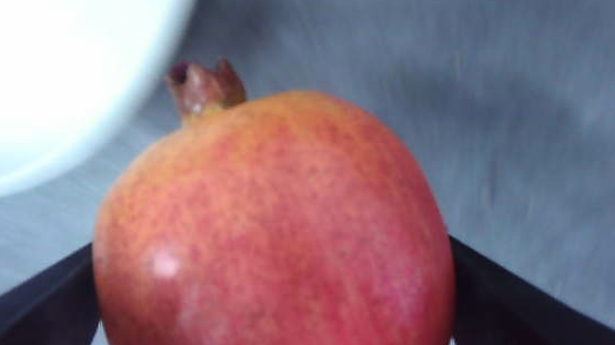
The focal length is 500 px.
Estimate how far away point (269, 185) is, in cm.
8.3
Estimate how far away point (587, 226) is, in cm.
17.6
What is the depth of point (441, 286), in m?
0.090
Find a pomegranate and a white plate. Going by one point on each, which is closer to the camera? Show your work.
Pomegranate: pixel (274, 246), depth ≈ 7.9 cm
White plate: pixel (31, 13), depth ≈ 17.8 cm
Depths: 7.9 < 17.8
Closer to the camera: pomegranate
